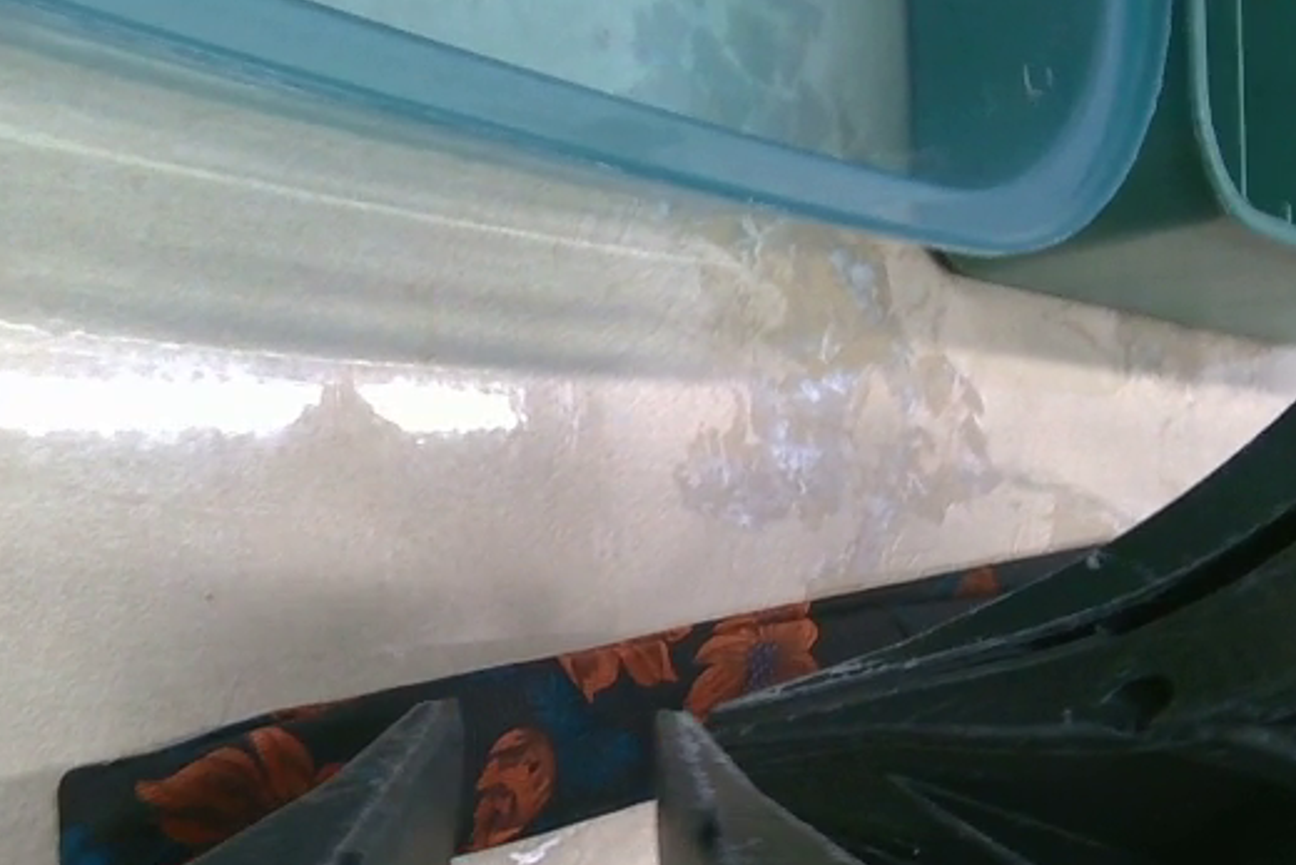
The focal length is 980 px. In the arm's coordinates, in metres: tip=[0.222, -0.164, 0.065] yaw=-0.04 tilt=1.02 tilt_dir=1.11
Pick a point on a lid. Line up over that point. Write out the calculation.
Lid: at (619, 41)
Spot straight below the gripper: (409, 704)
Gap right in the image: about 0.048 m
Gap up in the image: about 0.152 m
Image right, in the arm's axes = (cos(yaw), sin(yaw)) = (cos(-0.04), sin(-0.04)) = (0.999, -0.040)
Image up, in the arm's axes = (-sin(yaw), cos(yaw)) = (0.040, 0.999)
Move = gap right * image right + gap up * image up = 0.048 * (0.999, -0.040) + 0.152 * (0.040, 0.999) = (0.054, 0.150) m
Target = tip + move = (0.222, -0.164) + (0.054, 0.150) = (0.276, -0.014) m
Length of the move = sqrt(0.054^2 + 0.150^2) = 0.159 m
Lined up before moving (within 0.02 m)? 0.159 >= 0.02, so no
